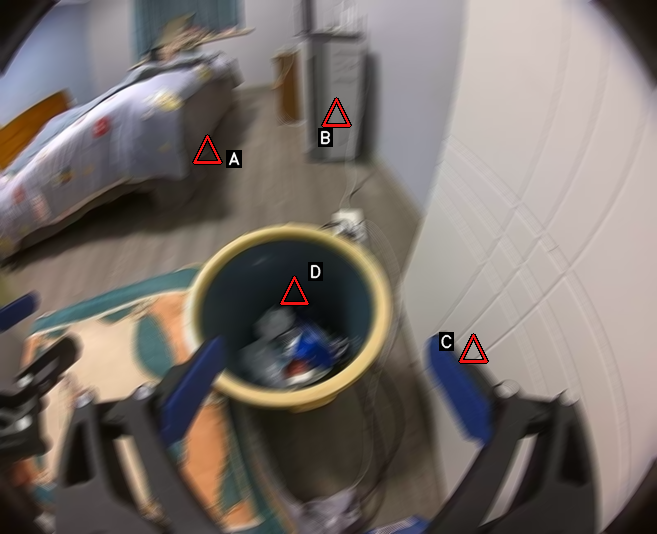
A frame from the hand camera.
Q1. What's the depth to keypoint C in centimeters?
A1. 29.3 cm

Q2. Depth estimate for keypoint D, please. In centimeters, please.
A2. 45.2 cm

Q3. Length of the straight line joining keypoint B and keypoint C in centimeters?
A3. 99.3 cm

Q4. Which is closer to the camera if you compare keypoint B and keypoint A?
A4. keypoint B

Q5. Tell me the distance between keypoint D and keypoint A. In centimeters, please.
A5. 125.7 cm

